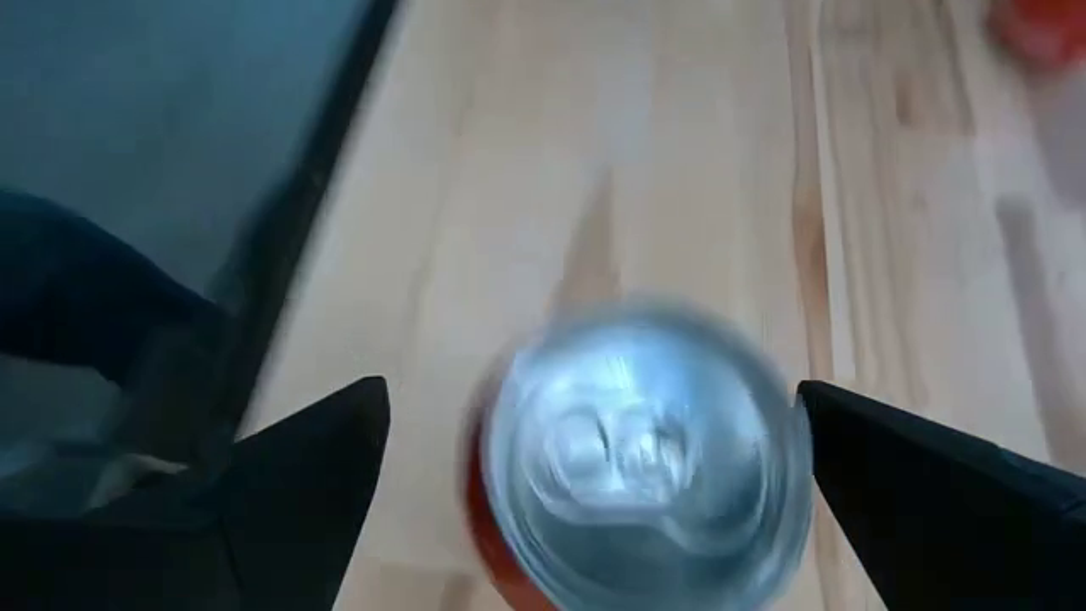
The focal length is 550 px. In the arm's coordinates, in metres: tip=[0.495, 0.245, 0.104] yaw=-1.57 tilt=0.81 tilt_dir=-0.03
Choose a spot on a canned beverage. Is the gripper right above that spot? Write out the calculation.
Canned beverage: pixel (638, 467)
Spot straight below the gripper: (605, 398)
Error right in the picture ≈ 0.006 m
Error up in the picture ≈ -0.013 m
Picture right, in the arm's axes = (cos(yaw), sin(yaw)) = (cos(-1.57), sin(-1.57)) = (0.001, -1.000)
Picture up, in the arm's axes = (-sin(yaw), cos(yaw)) = (1.000, 0.001)
Move = error right · picture right + error up · picture up = 0.006 · (0.001, -1.000) + (-0.013) · (1.000, 0.001) = (-0.013, -0.006) m
New position = tip + move = (0.495, 0.245) + (-0.013, -0.006) = (0.482, 0.239) m
Distance to move = √((-0.013)² + (-0.006)²) = 0.014 m
Lined up (within 0.02 m)? 0.014 < 0.02, so yes
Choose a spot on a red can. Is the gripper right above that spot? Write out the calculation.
Red can: pixel (1058, 39)
Spot straight below the gripper: (605, 398)
Error right in the picture ≈ 0.262 m
Error up in the picture ≈ 0.225 m
Picture right, in the arm's axes = (cos(yaw), sin(yaw)) = (cos(-1.57), sin(-1.57)) = (0.001, -1.000)
Picture up, in the arm's axes = (-sin(yaw), cos(yaw)) = (1.000, 0.001)
Move = error right · picture right + error up · picture up = 0.262 · (0.001, -1.000) + 0.225 · (1.000, 0.001) = (0.225, -0.262) m
New position = tip + move = (0.495, 0.245) + (0.225, -0.262) = (0.720, -0.017) m
Distance to move = √(0.225² + (-0.262)²) = 0.345 m
Lined up (within 0.02 m)? 0.345 ≥ 0.02, so no
